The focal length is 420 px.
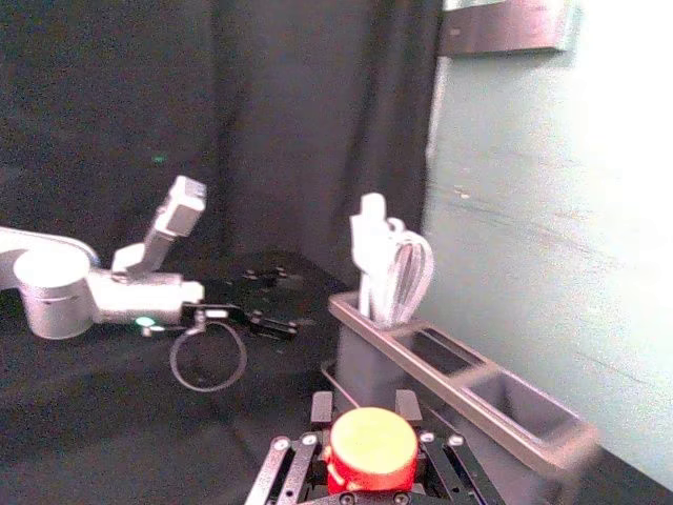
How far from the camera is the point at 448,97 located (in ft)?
3.075

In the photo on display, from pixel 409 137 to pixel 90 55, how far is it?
64.4cm

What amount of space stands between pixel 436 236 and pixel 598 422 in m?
0.501

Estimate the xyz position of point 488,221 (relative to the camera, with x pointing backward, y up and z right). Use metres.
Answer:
(-0.897, 0.070, 0.331)

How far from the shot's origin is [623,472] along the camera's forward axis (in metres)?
0.448

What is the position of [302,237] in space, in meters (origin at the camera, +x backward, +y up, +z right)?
(-0.997, 0.039, -0.080)

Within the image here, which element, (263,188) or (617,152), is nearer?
(617,152)

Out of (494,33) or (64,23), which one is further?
(494,33)

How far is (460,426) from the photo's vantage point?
29.3cm

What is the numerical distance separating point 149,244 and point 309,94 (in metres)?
0.579

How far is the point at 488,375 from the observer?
0.997 ft

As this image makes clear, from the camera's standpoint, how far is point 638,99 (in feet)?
2.126

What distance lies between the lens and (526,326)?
0.858m

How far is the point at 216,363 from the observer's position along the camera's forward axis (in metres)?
0.544

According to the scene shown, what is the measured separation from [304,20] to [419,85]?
0.284 m

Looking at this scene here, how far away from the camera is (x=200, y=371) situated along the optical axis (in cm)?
52.5

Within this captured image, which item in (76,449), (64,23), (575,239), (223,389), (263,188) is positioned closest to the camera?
(76,449)

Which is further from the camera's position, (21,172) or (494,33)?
(494,33)

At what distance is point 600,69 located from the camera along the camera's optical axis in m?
0.684

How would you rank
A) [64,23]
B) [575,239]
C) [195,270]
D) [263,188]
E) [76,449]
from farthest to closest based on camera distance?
1. [263,188]
2. [195,270]
3. [575,239]
4. [64,23]
5. [76,449]

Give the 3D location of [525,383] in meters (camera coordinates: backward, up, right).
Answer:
(-0.298, -0.094, 0.137)

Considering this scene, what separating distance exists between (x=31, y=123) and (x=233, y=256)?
17.12 inches

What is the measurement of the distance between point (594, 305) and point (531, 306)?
0.395ft
